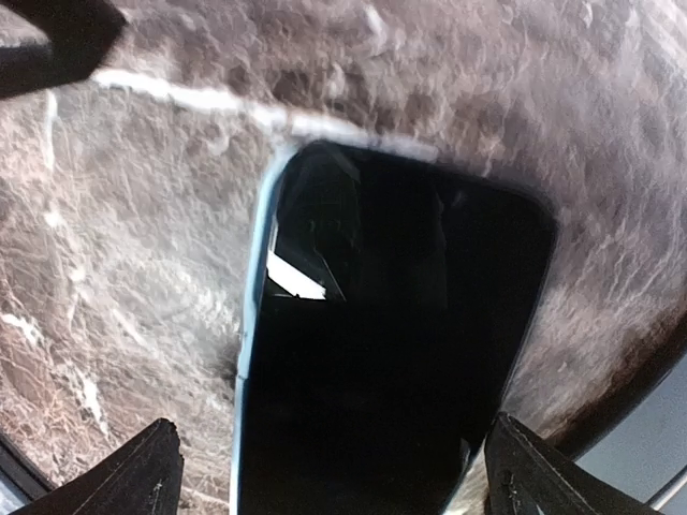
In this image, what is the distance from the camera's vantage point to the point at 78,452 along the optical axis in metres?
0.127

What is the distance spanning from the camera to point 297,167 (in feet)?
0.338

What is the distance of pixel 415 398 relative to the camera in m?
0.110

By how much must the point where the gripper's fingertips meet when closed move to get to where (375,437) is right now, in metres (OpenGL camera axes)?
(0.014, -0.008, -0.019)

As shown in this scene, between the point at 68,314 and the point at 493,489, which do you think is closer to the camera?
the point at 493,489

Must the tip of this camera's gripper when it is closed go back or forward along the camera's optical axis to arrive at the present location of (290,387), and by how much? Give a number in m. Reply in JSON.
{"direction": "forward", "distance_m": 0.018}

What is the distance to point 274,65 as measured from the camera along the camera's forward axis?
0.102 meters

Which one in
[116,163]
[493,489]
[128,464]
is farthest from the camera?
[116,163]

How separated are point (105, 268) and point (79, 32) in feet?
0.290

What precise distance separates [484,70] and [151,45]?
11.2cm

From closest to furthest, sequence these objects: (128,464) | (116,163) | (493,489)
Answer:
(128,464) < (493,489) < (116,163)

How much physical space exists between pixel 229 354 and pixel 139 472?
0.164 feet

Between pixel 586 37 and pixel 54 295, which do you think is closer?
pixel 586 37

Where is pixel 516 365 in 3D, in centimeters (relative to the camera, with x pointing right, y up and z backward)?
(6.1, -3.5, -10.8)

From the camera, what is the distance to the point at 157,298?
114 mm

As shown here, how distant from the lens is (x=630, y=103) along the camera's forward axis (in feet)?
0.308

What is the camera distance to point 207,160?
0.107 m

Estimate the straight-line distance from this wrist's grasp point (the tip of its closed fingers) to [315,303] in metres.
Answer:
0.042

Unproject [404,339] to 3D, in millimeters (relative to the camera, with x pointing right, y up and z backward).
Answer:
(21, -24, -107)

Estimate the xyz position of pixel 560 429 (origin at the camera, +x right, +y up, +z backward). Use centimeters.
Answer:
(8.6, -6.5, -11.0)

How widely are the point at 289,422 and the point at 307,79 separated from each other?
0.358 ft

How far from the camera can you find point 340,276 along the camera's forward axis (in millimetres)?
105

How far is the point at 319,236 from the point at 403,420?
0.065 meters

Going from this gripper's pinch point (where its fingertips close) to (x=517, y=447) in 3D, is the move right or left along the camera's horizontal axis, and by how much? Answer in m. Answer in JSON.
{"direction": "right", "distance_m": 0.047}

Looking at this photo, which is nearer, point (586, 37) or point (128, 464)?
point (128, 464)

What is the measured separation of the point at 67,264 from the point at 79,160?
4.0 centimetres

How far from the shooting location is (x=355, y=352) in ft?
0.356
